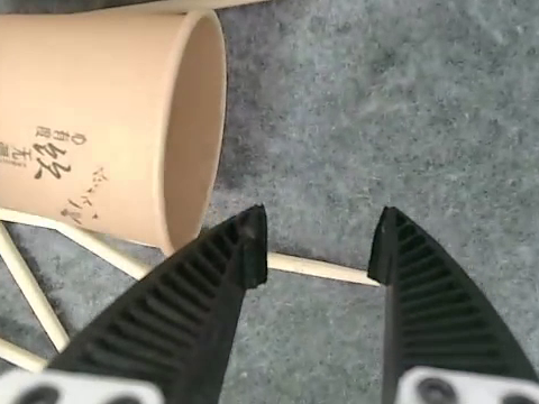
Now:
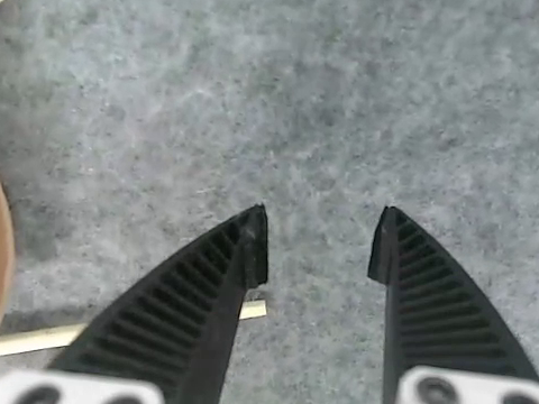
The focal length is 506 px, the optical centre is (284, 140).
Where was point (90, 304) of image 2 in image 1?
hidden
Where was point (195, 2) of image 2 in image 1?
[423, 46]
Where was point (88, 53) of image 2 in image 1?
[332, 52]
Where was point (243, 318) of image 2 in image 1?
[355, 285]
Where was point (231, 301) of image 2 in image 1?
on the gripper
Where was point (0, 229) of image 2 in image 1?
[215, 154]
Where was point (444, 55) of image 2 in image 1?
out of view
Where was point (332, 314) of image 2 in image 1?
hidden
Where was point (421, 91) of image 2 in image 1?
out of view
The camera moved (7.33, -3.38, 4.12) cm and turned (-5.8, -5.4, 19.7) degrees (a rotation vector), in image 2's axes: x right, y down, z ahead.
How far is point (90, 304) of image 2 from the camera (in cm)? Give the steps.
Same point in image 1: hidden, so can't triangulate
Depth by eye ≈ 15.9 cm
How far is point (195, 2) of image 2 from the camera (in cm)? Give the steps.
Same point in image 1: (423, 46)
Lens distortion: small
Corrected for the turn = (423, 46) rotated by (5.8, 5.4, -19.7) degrees = (428, -63)
Parallax in x = 428 − 195 = 233 px
Pixels from centre = 428 − 284 = 144 px
Depth = (focal length × move right − pixels from centre × move ahead) / parallax = (506 × 7.33 − 144 × 4.12) / 233 = (3708.98 − 593.28) / 233 = 3115.7 / 233 = 13.4 cm
